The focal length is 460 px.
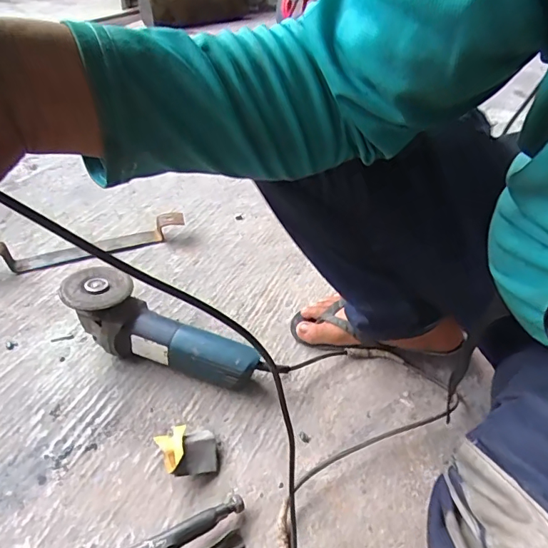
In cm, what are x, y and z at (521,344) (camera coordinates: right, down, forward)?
(22.2, 6.3, 41.3)

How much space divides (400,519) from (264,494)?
0.149 metres

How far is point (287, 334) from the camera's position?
27.44 inches

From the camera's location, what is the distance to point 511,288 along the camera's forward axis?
1.144ft

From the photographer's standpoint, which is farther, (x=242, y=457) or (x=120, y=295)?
(x=120, y=295)

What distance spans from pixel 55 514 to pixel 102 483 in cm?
5.2

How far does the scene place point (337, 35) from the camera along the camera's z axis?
281 millimetres

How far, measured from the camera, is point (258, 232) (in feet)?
2.941

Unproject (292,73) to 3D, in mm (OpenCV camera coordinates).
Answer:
(11, -124, 285)

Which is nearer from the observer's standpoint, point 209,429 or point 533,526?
point 533,526

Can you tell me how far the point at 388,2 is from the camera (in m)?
0.238

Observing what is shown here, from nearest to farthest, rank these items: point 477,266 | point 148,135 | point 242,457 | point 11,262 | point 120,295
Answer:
point 148,135 → point 477,266 → point 242,457 → point 120,295 → point 11,262

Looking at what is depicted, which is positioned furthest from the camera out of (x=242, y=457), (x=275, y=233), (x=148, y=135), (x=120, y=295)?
(x=275, y=233)

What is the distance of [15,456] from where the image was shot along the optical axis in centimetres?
53.7

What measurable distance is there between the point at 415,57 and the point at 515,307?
0.705ft

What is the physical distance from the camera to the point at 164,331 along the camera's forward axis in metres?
0.618

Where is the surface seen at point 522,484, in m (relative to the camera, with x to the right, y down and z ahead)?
(0.091, 0.077, 0.170)

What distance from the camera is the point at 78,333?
0.679 metres

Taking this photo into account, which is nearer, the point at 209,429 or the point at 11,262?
the point at 209,429

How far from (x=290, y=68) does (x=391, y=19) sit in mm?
67

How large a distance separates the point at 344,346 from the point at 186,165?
44.1cm

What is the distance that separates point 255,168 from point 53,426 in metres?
0.446

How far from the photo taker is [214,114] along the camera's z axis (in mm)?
268
